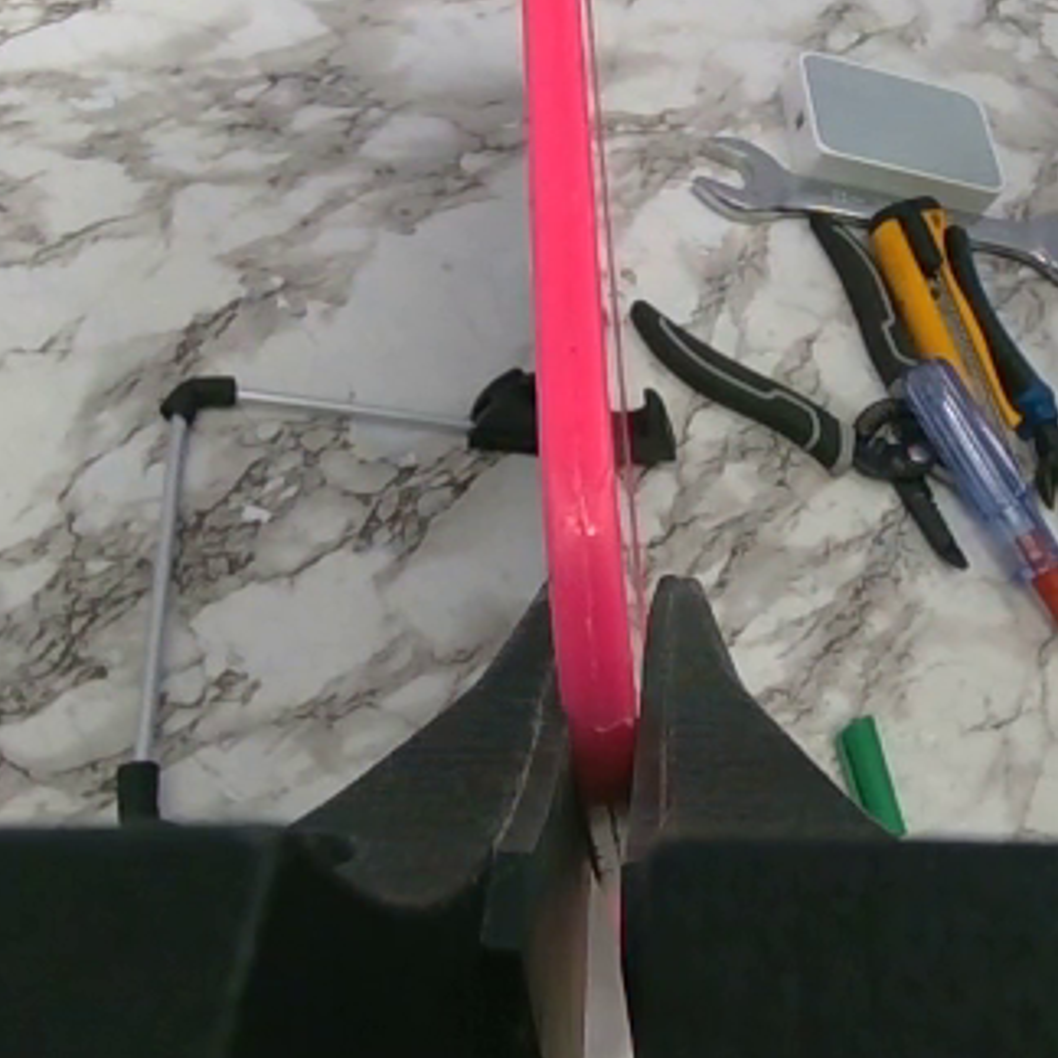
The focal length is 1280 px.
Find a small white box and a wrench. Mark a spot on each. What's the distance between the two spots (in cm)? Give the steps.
Small white box: at (886, 135), depth ~ 59.9 cm
Wrench: at (1053, 243), depth ~ 63.2 cm
Offset in the image plane ~ 9.9 cm
Depth offset = 63.2 - 59.9 = 3.3 cm
Total distance = sqrt(offset in the image plane**2 + depth offset**2) = sqrt(9.9**2 + 3.3**2) = 10.4 cm
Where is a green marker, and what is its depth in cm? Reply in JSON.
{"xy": [863, 765], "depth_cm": 43.0}
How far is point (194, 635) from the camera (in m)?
0.378
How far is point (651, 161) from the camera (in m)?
0.562
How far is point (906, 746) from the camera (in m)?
0.449
